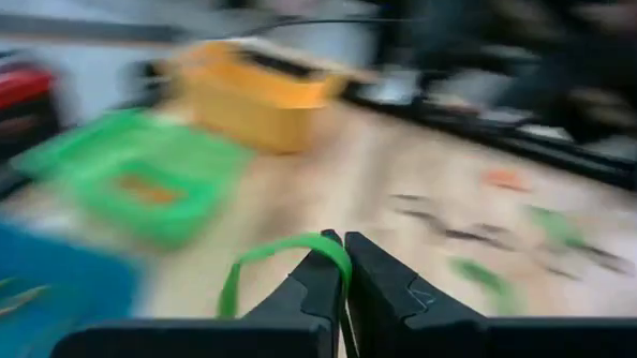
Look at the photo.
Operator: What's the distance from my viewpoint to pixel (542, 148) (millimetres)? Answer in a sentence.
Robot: In camera coordinates, pixel (542, 148) has a depth of 587 millimetres.
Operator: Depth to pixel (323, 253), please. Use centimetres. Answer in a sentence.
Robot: From where the picture was taken, pixel (323, 253) is about 8.7 centimetres away.
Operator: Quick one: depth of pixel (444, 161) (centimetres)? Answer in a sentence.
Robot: The depth of pixel (444, 161) is 53.1 centimetres.
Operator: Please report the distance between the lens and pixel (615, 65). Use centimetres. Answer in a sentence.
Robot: From where the picture was taken, pixel (615, 65) is about 17.0 centimetres away.
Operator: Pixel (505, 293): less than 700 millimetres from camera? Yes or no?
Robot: Yes
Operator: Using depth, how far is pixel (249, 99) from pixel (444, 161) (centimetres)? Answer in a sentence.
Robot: The real-world distance between pixel (249, 99) and pixel (444, 161) is approximately 30.6 centimetres.
